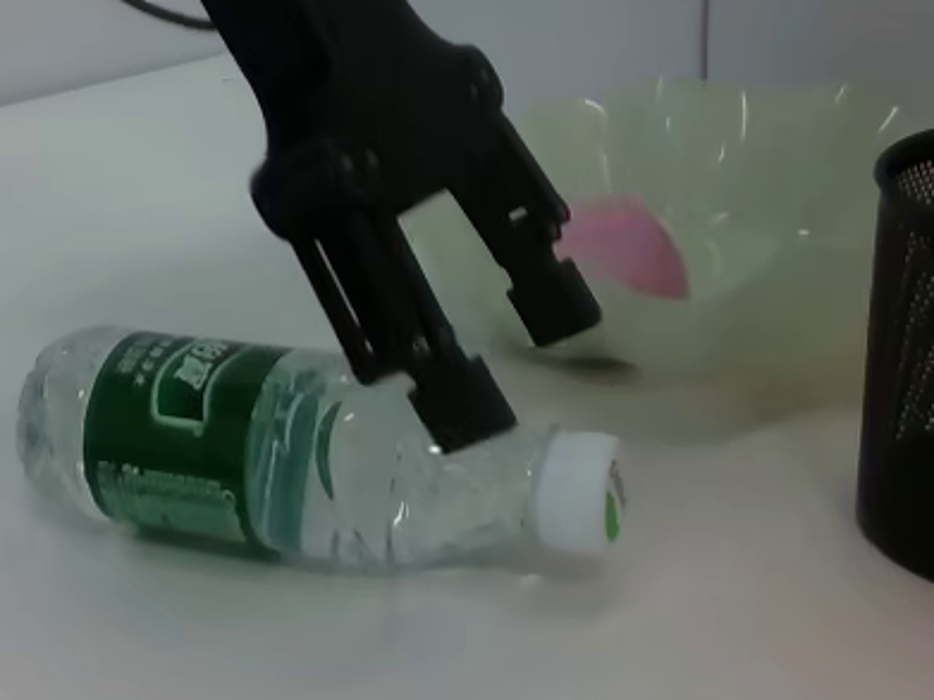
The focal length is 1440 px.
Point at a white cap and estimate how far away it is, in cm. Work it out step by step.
Pixel: (581, 500)
Edges: (575, 554), (584, 435)
Size in pixels = √((584 - 575)² + (554 - 435)²) = 119 px
Physical size ≈ 3.2 cm
Distance from the camera = focal length × physical size / size in pixels = 1440 × 3.2 / 119 = 38.7 cm
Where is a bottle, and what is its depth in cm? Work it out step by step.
Pixel: (252, 450)
Edges: (19, 408), (622, 512)
Size in pixels = √((622 - 19)² + (512 - 408)²) = 612 px
Physical size ≈ 18.0 cm
Distance from the camera = focal length × physical size / size in pixels = 1440 × 18.0 / 612 = 42.4 cm
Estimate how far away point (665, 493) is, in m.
0.439
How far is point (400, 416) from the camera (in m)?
0.399
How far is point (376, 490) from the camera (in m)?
0.395
